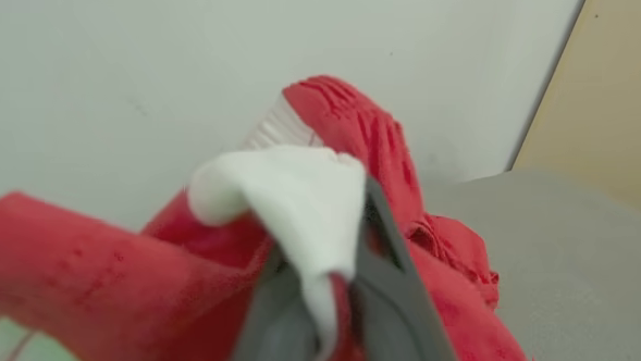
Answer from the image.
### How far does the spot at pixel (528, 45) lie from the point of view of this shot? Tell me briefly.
Maybe 58.8 in.

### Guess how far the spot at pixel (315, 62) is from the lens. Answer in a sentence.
It's roughly 36.7 in from the lens.

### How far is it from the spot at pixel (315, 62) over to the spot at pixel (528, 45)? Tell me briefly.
Looks like 33.3 in.

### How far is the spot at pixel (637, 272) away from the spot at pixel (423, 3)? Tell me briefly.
About 25.2 in apart.

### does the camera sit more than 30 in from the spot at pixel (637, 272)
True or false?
True

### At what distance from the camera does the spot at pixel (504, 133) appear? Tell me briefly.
64.1 in, roughly.

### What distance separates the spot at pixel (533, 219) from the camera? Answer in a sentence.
The depth is 40.5 in.

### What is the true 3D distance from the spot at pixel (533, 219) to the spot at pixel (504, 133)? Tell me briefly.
Roughly 25.9 in.

